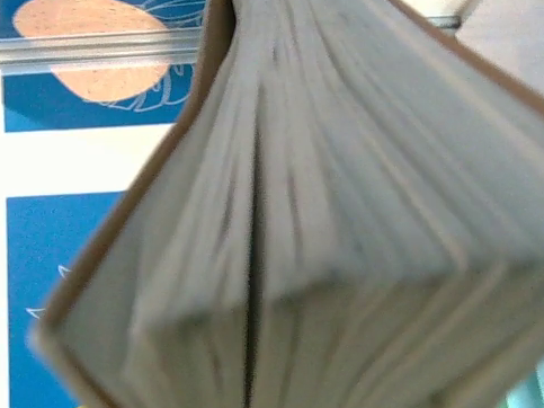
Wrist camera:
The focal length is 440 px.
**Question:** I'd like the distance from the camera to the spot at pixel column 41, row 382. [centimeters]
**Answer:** 71.9 cm

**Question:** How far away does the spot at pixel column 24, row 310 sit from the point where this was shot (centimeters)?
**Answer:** 72.7 cm

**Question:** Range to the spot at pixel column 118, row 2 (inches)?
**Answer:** 24.3 in

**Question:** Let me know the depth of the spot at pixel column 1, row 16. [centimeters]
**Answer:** 64.5 cm

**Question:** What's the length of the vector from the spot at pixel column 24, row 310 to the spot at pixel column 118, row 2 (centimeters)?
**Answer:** 50.7 cm

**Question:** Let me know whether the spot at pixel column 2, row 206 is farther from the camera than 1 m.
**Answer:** no

